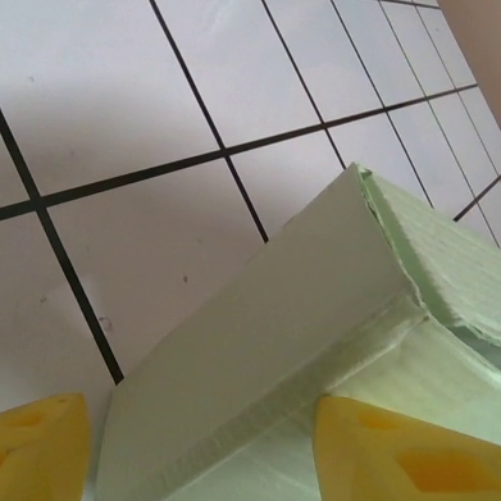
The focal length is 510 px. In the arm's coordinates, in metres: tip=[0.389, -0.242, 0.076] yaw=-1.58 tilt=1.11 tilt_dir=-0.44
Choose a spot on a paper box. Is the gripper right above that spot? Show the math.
Paper box: at (274, 347)
Going straight down, the gripper lands at: (43, 446)
Error right in the picture ≈ 0.011 m
Error up in the picture ≈ 0.014 m
Picture right, in the arm's axes = (cos(yaw), sin(yaw)) = (cos(-1.58), sin(-1.58)) = (-0.009, -1.000)
Picture up, in the arm's axes = (-sin(yaw), cos(yaw)) = (1.000, -0.009)
Move = error right · picture right + error up · picture up = 0.011 · (-0.009, -1.000) + 0.014 · (1.000, -0.009) = (0.014, -0.011) m
New position = tip + move = (0.389, -0.242) + (0.014, -0.011) = (0.403, -0.253) m
Distance to move = √(0.014² + (-0.011)²) = 0.018 m
Lined up (within 0.02 m)? 0.018 < 0.02, so yes
